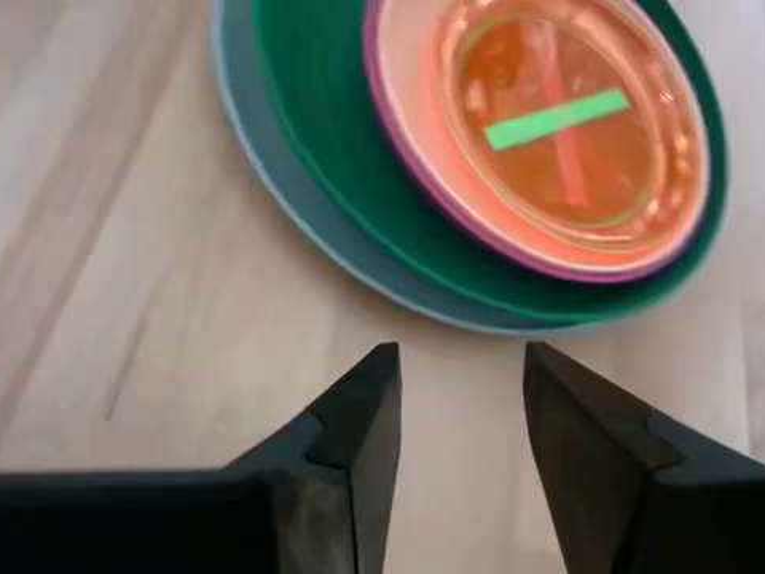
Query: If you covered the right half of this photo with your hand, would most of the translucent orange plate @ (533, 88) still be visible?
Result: No
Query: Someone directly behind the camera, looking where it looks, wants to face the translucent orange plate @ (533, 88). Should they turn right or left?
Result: Right
